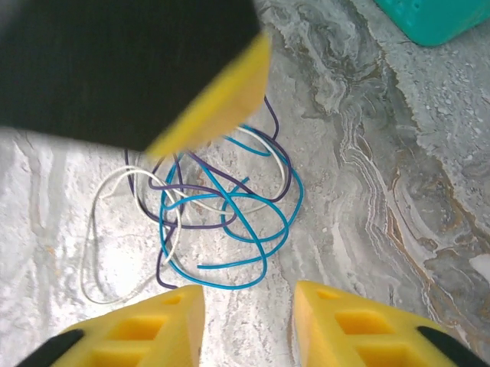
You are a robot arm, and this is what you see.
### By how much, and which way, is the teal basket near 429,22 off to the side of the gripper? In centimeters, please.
Estimate: 10.7 cm to the right.

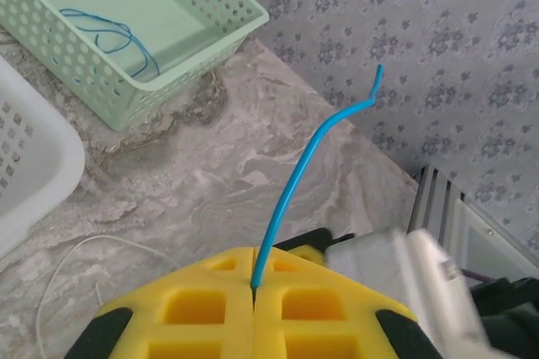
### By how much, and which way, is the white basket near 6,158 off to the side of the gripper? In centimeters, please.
Estimate: 16.7 cm to the left.

